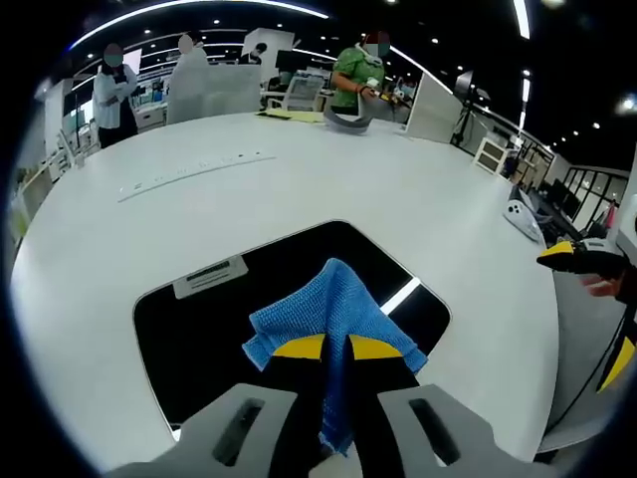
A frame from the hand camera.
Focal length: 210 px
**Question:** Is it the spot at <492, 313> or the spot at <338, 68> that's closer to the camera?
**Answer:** the spot at <492, 313>

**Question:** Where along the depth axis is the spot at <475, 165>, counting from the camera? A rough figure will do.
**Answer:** roughly 90 centimeters

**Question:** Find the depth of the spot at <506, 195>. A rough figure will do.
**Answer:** roughly 63 centimeters

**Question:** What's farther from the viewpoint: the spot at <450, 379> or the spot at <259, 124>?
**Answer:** the spot at <259, 124>

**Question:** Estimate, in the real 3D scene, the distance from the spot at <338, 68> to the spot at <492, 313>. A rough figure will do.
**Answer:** roughly 160 centimeters

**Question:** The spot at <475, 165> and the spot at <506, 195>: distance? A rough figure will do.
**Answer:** roughly 36 centimeters

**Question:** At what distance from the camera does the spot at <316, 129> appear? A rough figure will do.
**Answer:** roughly 59 centimeters

